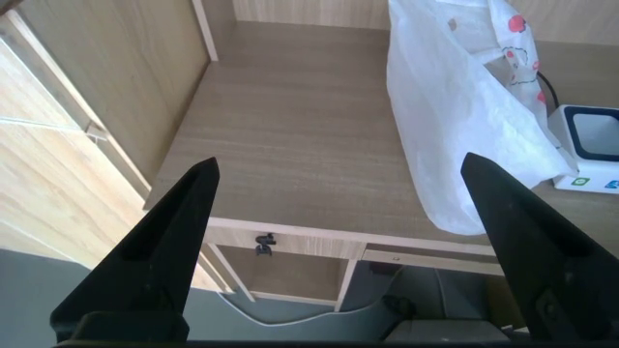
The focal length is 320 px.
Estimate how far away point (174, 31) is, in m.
0.483
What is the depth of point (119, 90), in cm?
39.3
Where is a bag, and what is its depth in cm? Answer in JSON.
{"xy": [467, 96], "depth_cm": 29.7}
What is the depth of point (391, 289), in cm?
104.2
